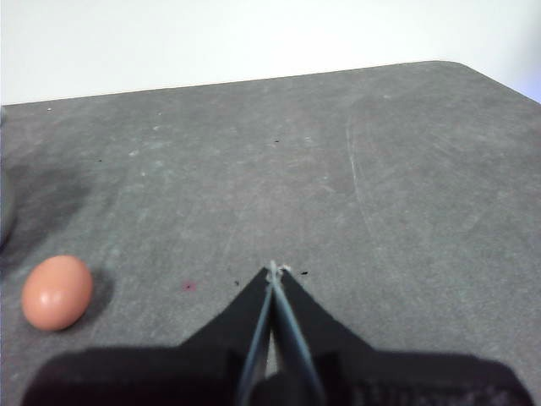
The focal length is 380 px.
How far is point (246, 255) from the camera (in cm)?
31.4
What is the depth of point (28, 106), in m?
0.681
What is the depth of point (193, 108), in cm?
61.4
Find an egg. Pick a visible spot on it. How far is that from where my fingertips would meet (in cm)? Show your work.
Where the fingertips would meet: at (276, 275), depth ≈ 13.4 cm
Egg: at (57, 291), depth ≈ 25.2 cm
Ahead = object depth − fingertip depth = 25.2 − 13.4 = 11.8 cm
Right of the fingertips ≈ -14.4 cm
Down from the fingertips ≈ 3.3 cm
Straight-line distance = √(ahead² + right² + down²) = √(11.8² + (-14.4)² + 3.3²) = 18.9 cm
